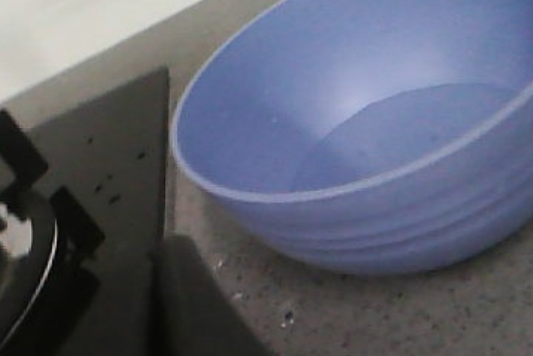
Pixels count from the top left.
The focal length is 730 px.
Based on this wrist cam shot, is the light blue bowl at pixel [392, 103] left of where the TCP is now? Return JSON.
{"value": false}

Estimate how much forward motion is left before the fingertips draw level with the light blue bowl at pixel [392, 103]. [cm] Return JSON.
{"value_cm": 20.2}

